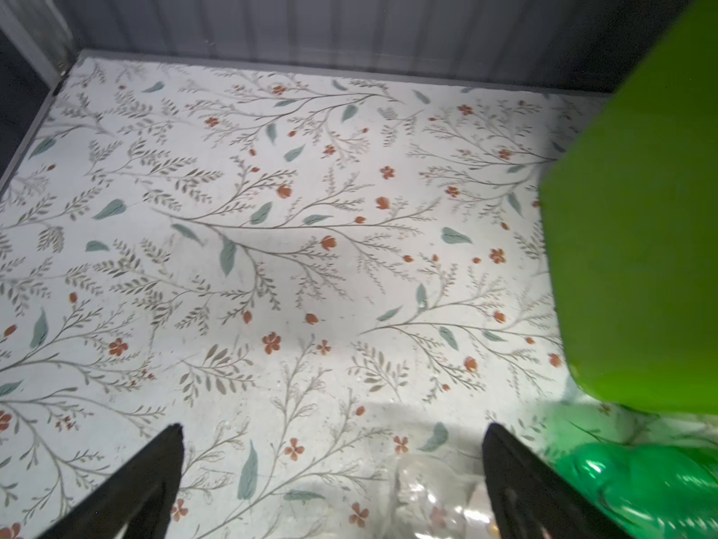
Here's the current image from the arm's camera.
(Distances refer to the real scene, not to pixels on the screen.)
Quick check: how far is the spot at pixel <675, 99> from the spot at pixel <671, 332>? Reply in plain English.
Around 13.7 centimetres.
Depth of the spot at pixel <368, 33> from the viewer? Reply in plain English.
Roughly 39.6 centimetres.
For this image, is the camera closer to the spot at pixel <671, 332> or not, when compared with the spot at pixel <424, 168>? (Y/N)
Y
How far is the spot at pixel <675, 99> from where the picture was taken? Reply in plain English.
Close to 21.1 centimetres.
